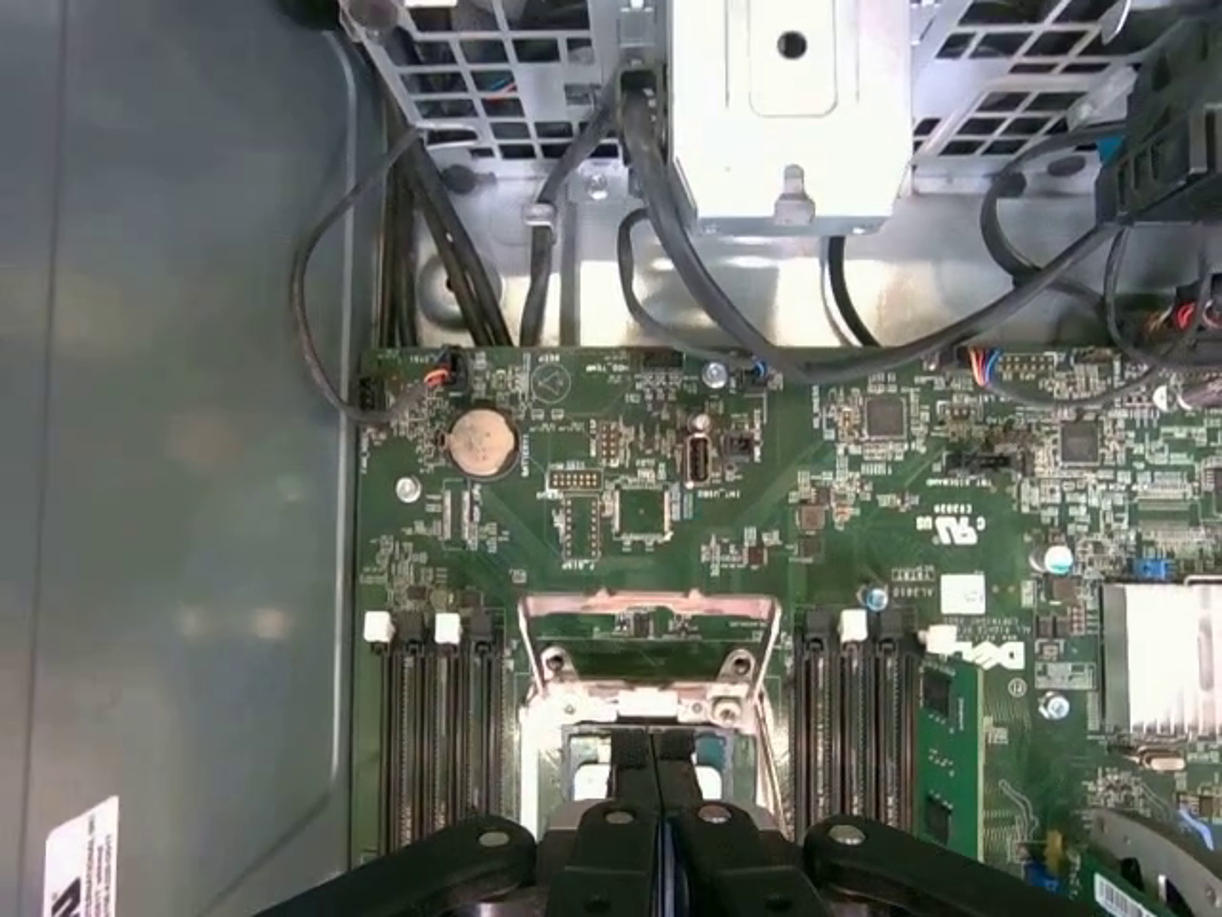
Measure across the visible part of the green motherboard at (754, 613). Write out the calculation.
Real size ≈ 23.3 cm
Edge pixels: (355, 600), (1145, 626)
Size in pixels = √((1145 − 355)² + (626 − 600)²) = 790 px
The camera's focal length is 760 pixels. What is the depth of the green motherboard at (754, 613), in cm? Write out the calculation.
Depth = focal length × real size ÷ size in pixels = 760 × 23.3 ÷ 790 = 22.4 cm
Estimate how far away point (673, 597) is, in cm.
23.0
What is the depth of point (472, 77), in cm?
19.8
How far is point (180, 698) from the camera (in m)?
0.150
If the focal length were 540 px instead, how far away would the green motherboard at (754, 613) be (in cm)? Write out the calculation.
Depth = focal length × real size ÷ size in pixels = 540 × 23.3 ÷ 790 = 15.9 cm
